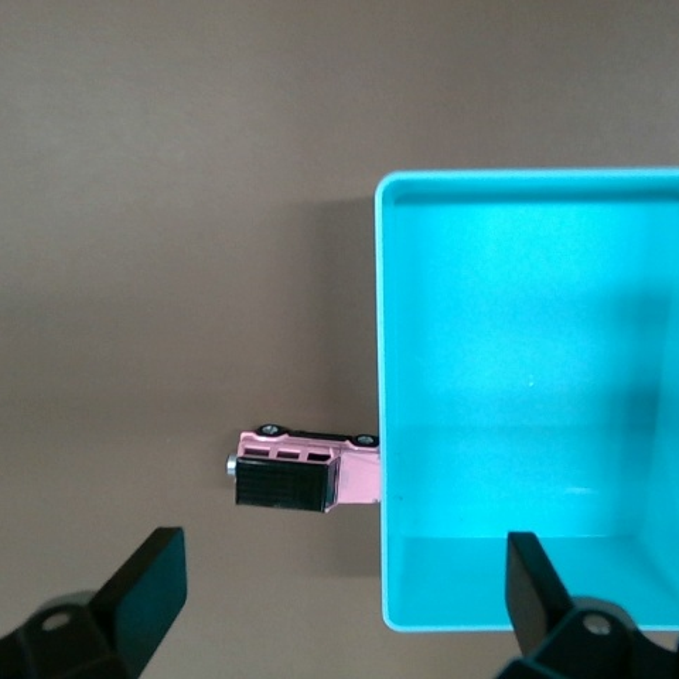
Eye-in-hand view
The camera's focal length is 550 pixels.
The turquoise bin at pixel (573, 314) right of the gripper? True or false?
true
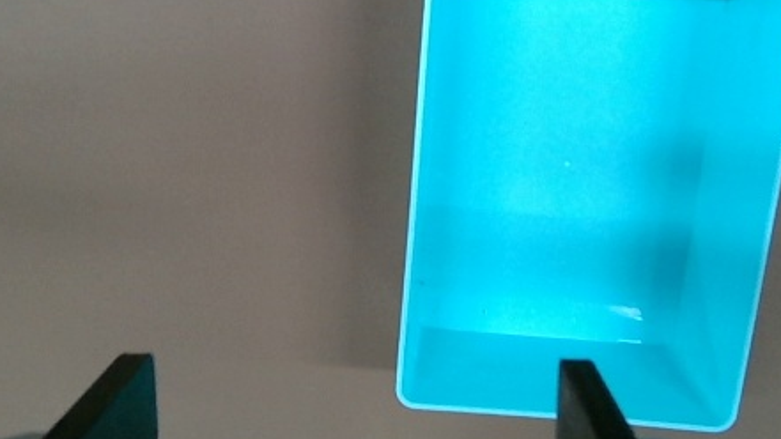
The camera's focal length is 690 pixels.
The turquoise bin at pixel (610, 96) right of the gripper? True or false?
true
